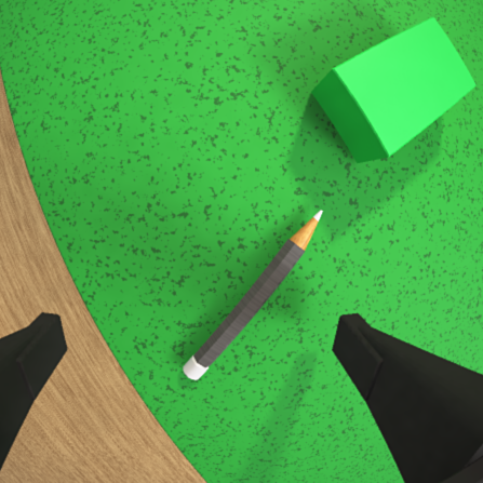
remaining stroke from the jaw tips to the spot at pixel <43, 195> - 3 cm.
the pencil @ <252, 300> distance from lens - 11 cm.
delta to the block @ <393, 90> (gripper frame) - 7 cm to the right, 10 cm up, 0 cm forward.
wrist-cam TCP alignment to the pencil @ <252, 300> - 2 cm to the right, 1 cm up.
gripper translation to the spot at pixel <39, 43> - 8 cm to the left, 13 cm up, 4 cm forward.
